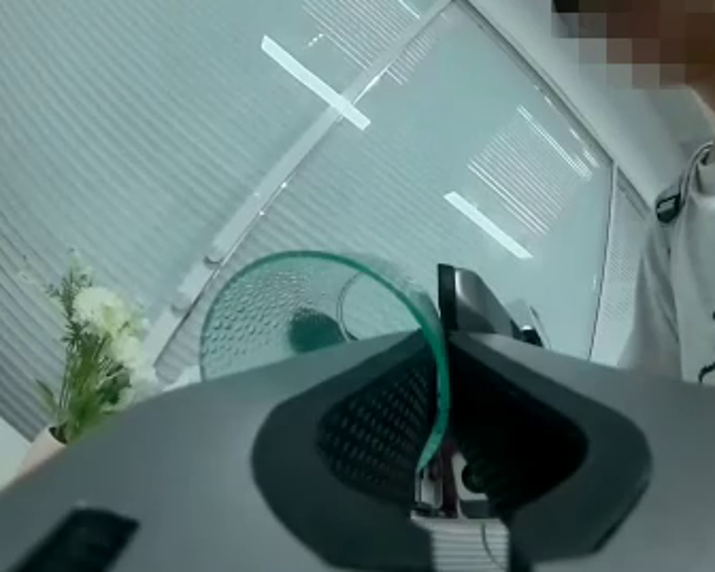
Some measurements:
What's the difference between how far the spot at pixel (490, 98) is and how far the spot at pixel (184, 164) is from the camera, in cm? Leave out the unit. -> 28.9
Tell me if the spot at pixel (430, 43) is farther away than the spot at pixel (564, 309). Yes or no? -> no
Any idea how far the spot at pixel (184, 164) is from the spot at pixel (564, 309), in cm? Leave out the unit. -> 109.8
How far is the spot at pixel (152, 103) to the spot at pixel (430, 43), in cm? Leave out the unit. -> 78.0
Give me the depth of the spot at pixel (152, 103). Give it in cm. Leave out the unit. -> 53.5
